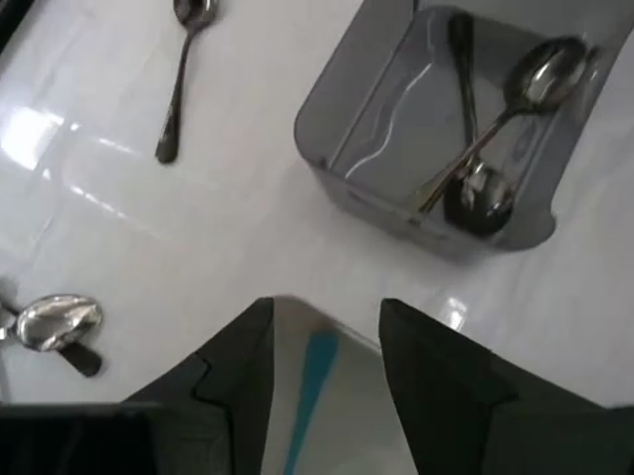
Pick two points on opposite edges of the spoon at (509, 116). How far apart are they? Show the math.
True size: about 15.9 cm
Edge pixels: (424, 213), (578, 39)
Apparent size = sqrt((578 - 424)^2 + (213 - 39)^2) = 232 px
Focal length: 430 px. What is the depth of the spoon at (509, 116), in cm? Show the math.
Depth = focal length * true size / apparent size = 430 * 15.9 / 232 = 29.5 cm
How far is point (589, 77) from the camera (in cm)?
29.1
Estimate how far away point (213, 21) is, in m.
0.356
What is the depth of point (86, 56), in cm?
36.7
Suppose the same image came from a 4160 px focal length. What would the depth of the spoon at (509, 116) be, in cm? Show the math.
Depth = focal length * true size / apparent size = 4160 * 15.9 / 232 = 285.1 cm
